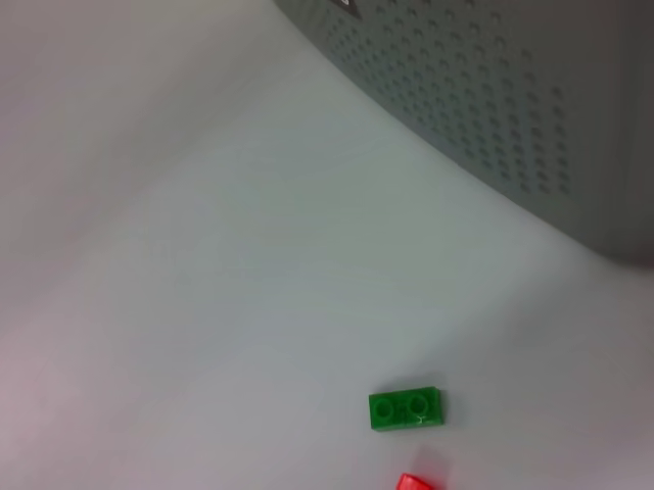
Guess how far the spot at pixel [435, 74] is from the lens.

Roughly 23.8 cm from the viewpoint.

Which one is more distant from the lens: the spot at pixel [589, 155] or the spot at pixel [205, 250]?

Farther: the spot at pixel [205, 250]

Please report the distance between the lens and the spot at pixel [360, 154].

34.6 cm.

